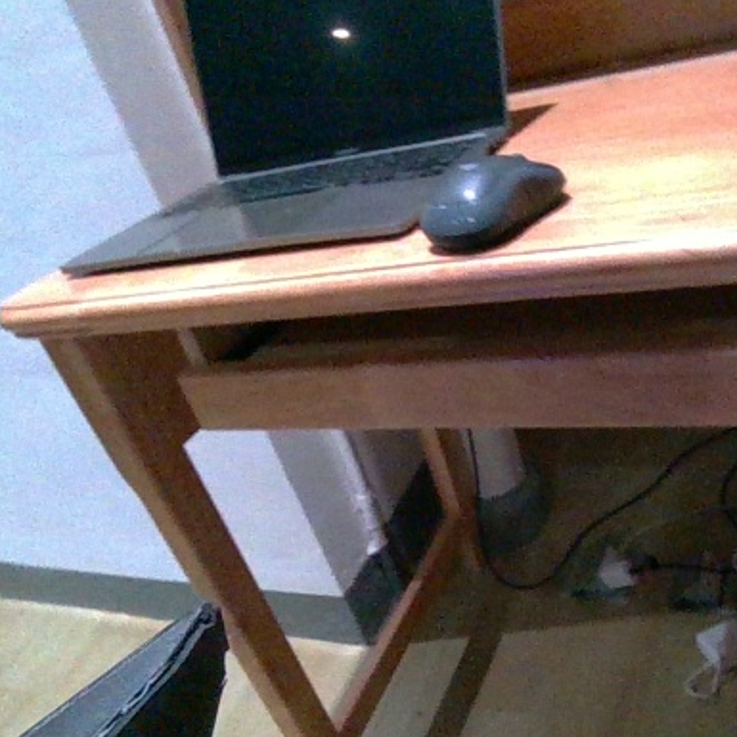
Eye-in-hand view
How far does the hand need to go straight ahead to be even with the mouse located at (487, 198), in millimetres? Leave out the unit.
337
